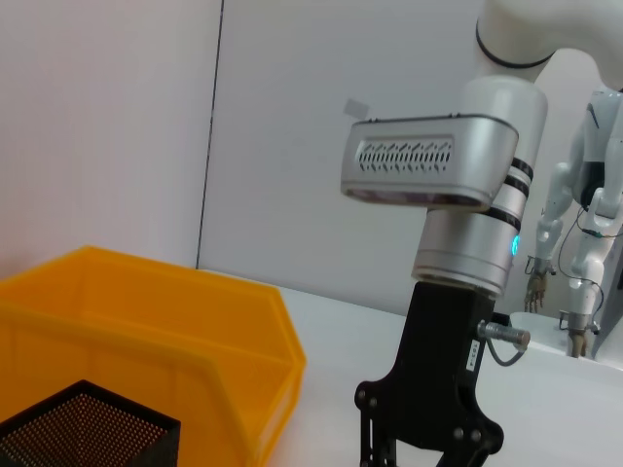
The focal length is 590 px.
how far away is the trash can seen at (146, 320) from the camera in this shot
(Unit: mm) Number only.
522
Would the surface at (574, 389) be farther from the viewpoint than the surface at (314, 407)? Answer yes or no.
Yes.
How far away from the viewer does the surface at (129, 266) sit, in mm? Number only.
515
How much distance lies between the trash can seen at (146, 320) and the surface at (314, 407), point to point, in mm? Number only.
173
Is the surface at (182, 222) nearer than 500 mm to the camera or not? Answer yes or no.
No.
please estimate depth for the surface at (252, 56)
(Unit: mm) Number only.
783
Depth reading at the surface at (384, 230), in mm? Number only.
786
